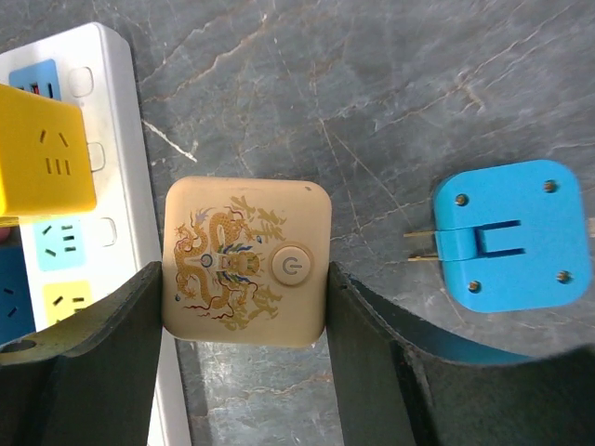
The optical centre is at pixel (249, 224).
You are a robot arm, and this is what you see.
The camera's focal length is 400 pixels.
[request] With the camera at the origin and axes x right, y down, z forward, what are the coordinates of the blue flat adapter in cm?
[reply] 11.4, 0.6, 17.6
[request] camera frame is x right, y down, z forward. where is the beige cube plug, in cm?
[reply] -0.2, 1.2, 13.2
